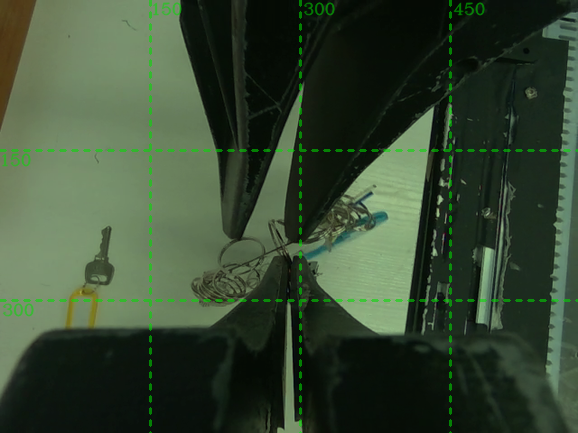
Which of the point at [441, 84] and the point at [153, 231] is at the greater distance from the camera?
the point at [153, 231]
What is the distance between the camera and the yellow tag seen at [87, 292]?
30.8 centimeters
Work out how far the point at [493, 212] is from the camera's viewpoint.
32.6 centimeters
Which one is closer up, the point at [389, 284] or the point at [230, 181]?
the point at [230, 181]
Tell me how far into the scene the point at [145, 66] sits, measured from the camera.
33.5 centimeters
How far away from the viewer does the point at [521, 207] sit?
32.6 centimeters
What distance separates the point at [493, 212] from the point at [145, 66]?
35.7 centimeters
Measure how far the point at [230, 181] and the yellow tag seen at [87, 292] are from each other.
26.9 centimeters
